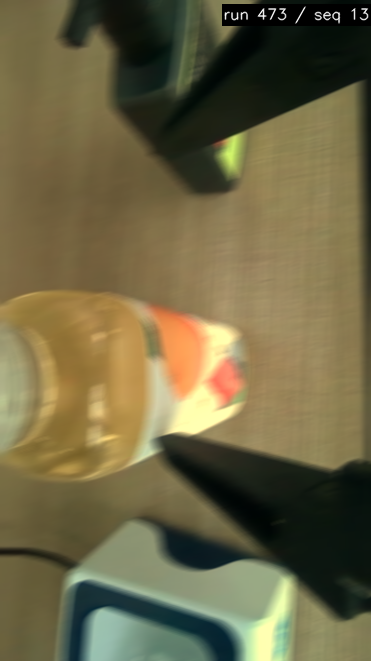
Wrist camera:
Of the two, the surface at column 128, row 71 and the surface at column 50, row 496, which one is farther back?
surface at column 50, row 496
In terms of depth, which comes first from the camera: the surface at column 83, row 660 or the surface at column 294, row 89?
surface at column 294, row 89
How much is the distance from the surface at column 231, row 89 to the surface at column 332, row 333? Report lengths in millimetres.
154
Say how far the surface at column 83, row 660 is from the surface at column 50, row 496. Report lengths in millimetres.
115
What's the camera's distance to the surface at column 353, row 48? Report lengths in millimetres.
72
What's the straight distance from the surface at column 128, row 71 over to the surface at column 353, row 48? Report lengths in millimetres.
125
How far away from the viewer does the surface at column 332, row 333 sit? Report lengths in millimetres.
205
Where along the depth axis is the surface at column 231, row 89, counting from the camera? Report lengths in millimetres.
85
